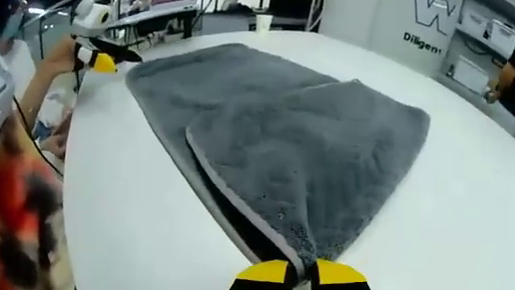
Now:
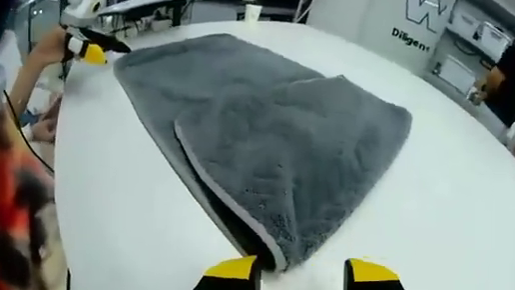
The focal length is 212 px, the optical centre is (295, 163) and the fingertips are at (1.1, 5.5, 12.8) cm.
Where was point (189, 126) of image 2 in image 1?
[200, 132]
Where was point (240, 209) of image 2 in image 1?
[256, 217]
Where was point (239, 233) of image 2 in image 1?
[253, 243]
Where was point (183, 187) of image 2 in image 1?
[192, 193]
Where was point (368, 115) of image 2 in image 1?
[383, 118]
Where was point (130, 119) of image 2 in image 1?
[140, 126]
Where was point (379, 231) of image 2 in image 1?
[400, 238]
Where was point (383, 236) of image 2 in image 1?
[404, 243]
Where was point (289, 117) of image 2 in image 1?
[303, 123]
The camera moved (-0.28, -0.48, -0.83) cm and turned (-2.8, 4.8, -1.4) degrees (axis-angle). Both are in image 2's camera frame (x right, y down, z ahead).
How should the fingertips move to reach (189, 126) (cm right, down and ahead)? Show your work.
Same point in image 1: (200, 132)
Lens distortion: too large to triangulate
Depth ≈ 19.7 cm
Right of the camera ≈ -10.9 cm
Down from the camera ≈ -3.9 cm
Offset = (right, down, depth) - fingertips = (-10.9, -3.9, 19.7) - (1.1, 5.5, 12.8) = (-12.0, -9.4, 6.9) cm
Between the fingers? no
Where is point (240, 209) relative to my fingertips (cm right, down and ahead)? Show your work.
Same point in image 1: (256, 217)
Lens distortion: small
Without the rotation = (256, 217) rotated by (2.8, -4.8, 1.4) degrees = (237, 206)
Disparity in x = 237 - 240 = -3 px, too small to triangulate
Depth ≈ 14.4 cm
Right of the camera ≈ -3.9 cm
Down from the camera ≈ 3.2 cm
Offset = (right, down, depth) - fingertips = (-3.9, 3.2, 14.4) - (1.1, 5.5, 12.8) = (-5.0, -2.3, 1.6) cm
Between the fingers? no
